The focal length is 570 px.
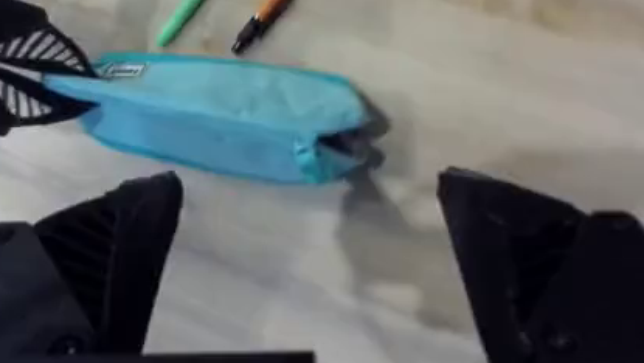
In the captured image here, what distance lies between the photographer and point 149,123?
0.405 metres

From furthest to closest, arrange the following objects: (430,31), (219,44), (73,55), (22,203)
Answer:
1. (22,203)
2. (219,44)
3. (430,31)
4. (73,55)

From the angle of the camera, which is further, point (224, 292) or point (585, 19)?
point (224, 292)

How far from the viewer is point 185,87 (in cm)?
37.0

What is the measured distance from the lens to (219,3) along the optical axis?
1.444 ft

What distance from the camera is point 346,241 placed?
1.386 ft

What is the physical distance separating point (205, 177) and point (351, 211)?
119 millimetres

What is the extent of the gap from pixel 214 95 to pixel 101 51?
0.165m

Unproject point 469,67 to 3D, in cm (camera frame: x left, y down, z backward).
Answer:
(-10.4, -8.1, -40.0)

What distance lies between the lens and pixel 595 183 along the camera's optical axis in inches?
15.11

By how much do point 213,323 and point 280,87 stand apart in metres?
0.200

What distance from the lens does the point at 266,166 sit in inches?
15.33

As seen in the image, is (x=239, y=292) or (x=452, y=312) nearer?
(x=452, y=312)

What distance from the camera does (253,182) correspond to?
43.8 cm

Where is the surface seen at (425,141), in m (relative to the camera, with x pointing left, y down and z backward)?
(-0.074, -0.029, -0.408)

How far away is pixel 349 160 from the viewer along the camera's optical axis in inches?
14.53

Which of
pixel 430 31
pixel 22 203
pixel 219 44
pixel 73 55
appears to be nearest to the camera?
pixel 73 55

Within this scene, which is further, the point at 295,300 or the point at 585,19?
the point at 295,300

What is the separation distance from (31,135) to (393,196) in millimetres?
313

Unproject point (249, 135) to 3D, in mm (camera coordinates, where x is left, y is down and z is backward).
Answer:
(46, -29, -355)

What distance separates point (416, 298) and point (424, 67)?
166 mm

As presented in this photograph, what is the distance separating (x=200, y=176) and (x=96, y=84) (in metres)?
0.117

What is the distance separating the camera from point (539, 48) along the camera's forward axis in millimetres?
390
